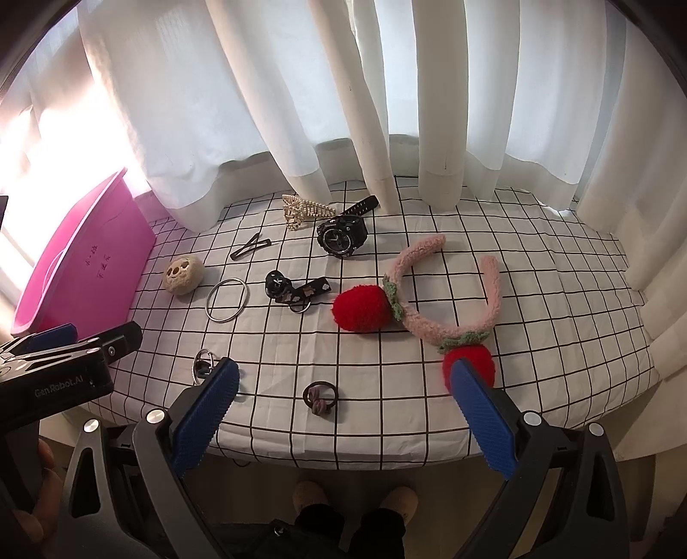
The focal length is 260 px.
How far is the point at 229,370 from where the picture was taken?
4.11 inches

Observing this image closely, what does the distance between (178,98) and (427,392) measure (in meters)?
0.567

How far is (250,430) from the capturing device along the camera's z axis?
0.255 metres

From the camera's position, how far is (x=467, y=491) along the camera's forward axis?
708mm

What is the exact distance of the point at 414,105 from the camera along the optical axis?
344mm

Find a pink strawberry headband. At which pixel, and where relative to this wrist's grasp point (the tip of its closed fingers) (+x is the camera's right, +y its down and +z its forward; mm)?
(428, 328), offset (86, 0, 136)

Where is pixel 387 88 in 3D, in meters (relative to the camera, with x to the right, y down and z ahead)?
(0.069, -0.329, 0.326)

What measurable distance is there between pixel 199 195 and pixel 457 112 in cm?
43.7

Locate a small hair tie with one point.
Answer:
(320,398)

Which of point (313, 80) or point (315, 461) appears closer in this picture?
point (315, 461)

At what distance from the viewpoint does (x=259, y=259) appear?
1.277 ft

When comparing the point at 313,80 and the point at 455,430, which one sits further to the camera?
the point at 313,80

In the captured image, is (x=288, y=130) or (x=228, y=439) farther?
(x=288, y=130)

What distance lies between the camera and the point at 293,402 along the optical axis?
0.270 metres

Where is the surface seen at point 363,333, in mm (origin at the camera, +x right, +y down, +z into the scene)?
(22, 46, 305)

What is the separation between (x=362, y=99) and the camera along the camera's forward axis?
0.245m

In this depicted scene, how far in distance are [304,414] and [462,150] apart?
1.317 feet

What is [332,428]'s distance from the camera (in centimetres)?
25.0

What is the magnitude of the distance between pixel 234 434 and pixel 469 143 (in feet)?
1.750
